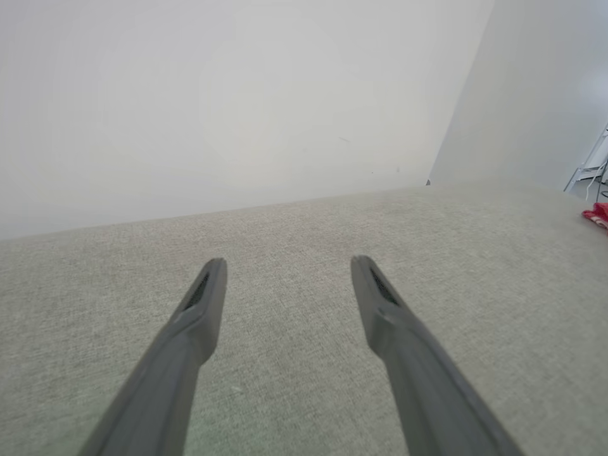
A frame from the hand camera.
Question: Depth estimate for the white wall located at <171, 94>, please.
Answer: About 358 mm.

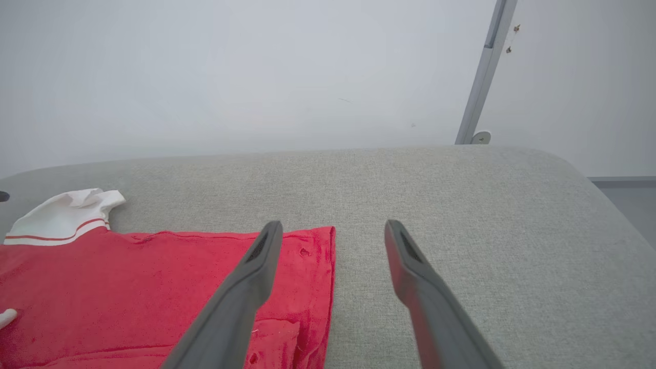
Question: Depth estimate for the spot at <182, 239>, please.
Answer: About 294 mm.

